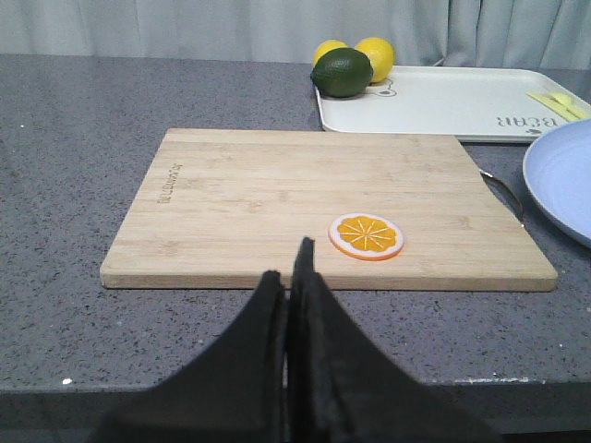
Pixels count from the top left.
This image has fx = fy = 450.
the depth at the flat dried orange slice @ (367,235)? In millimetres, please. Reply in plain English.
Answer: Seen from the camera, the flat dried orange slice @ (367,235) lies at a depth of 352 millimetres.
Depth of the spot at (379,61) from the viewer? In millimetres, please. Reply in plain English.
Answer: From where the picture was taken, the spot at (379,61) is about 673 millimetres away.
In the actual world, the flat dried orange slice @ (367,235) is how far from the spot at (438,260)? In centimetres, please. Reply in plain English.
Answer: The straight-line distance between the flat dried orange slice @ (367,235) and the spot at (438,260) is 6 centimetres.
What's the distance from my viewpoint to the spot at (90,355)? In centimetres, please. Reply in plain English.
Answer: Looking through the camera, the spot at (90,355) is about 28 centimetres away.
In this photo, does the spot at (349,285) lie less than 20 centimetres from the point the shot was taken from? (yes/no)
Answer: no
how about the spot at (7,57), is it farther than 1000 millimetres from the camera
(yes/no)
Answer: no
